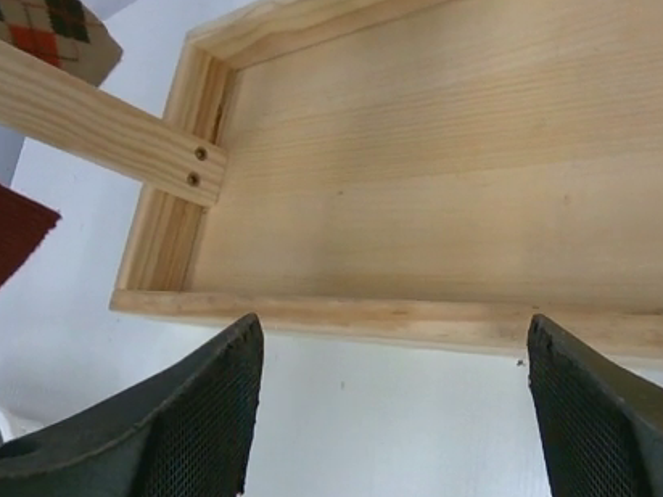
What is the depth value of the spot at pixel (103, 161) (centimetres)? 45.8 centimetres
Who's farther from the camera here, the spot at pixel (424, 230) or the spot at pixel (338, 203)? the spot at pixel (338, 203)
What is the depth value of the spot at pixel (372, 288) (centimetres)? 37.2 centimetres
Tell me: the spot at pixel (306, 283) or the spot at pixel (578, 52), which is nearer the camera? the spot at pixel (578, 52)
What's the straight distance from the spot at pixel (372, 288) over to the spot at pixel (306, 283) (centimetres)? 5.7 centimetres
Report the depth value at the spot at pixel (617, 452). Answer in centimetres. 8.4 centimetres
